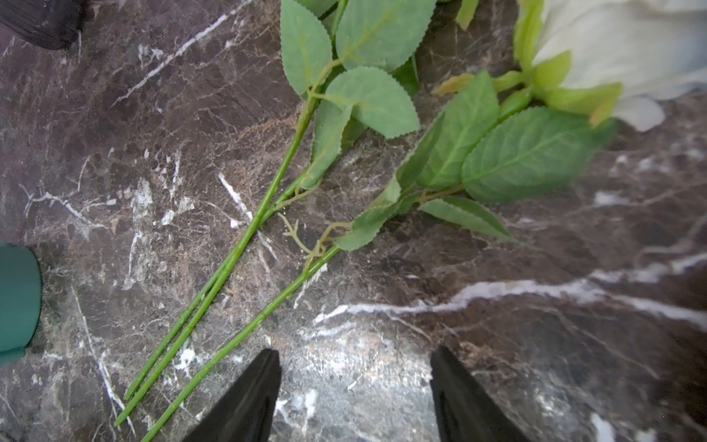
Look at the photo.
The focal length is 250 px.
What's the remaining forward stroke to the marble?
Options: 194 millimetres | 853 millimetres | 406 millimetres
194 millimetres
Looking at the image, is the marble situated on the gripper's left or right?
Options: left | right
left
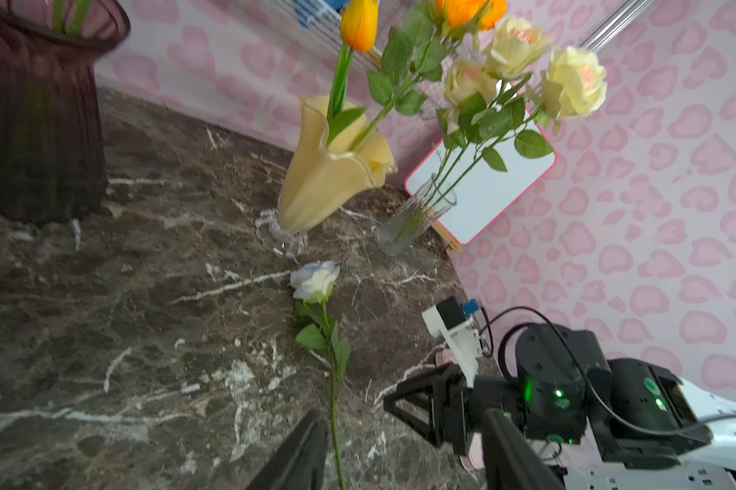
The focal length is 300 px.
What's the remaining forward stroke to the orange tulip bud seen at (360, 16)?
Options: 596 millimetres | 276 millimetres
276 millimetres
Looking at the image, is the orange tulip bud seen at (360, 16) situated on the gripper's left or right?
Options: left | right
left
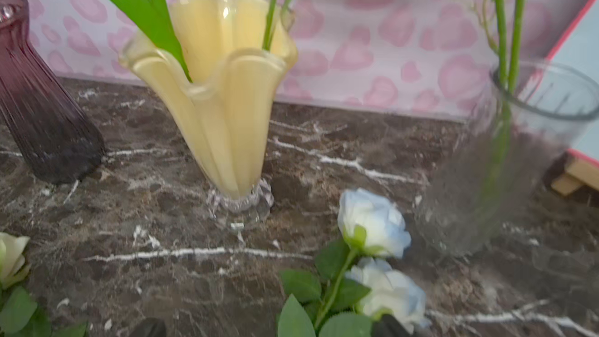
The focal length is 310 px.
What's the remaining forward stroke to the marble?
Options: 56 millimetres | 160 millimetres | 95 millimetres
160 millimetres
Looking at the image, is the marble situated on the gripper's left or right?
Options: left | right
right
